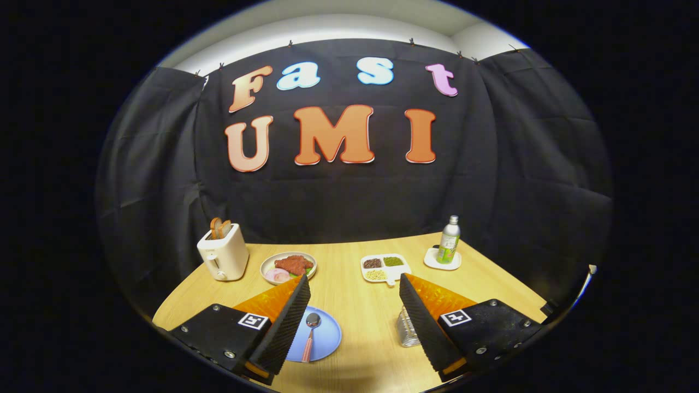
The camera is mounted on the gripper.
point (223, 113) depth - 69.8 centimetres.
point (379, 186) depth - 83.2 centimetres.
point (472, 126) depth - 77.6 centimetres.
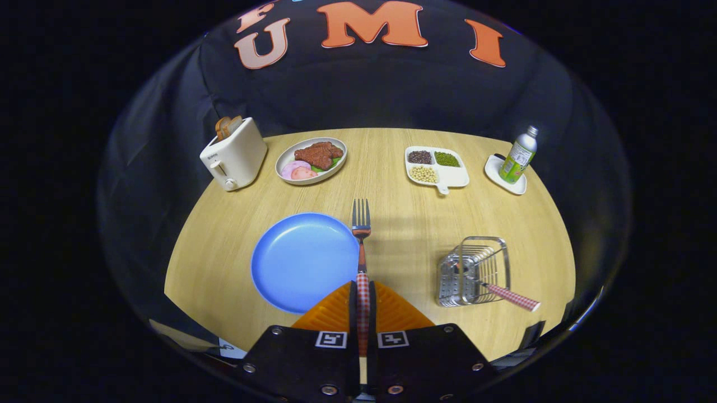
point (423, 121) depth - 60.8 centimetres.
point (382, 187) depth - 40.0 centimetres.
point (364, 124) depth - 66.7 centimetres.
